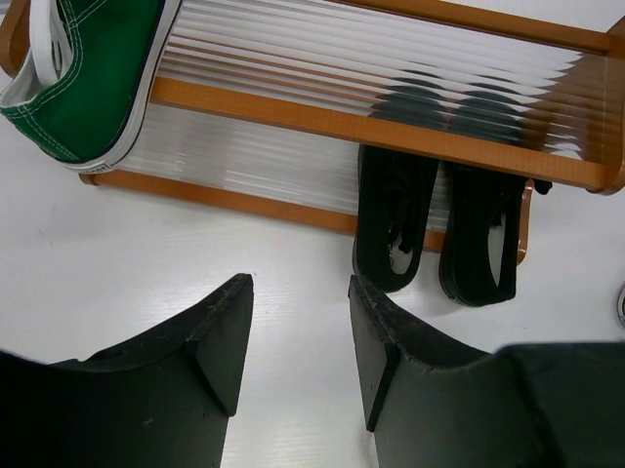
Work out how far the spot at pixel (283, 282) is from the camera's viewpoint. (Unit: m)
0.428

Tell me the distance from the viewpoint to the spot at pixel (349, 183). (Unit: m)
0.450

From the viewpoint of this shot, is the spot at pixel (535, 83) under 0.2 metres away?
Nope

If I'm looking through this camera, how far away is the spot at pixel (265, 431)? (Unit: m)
0.394

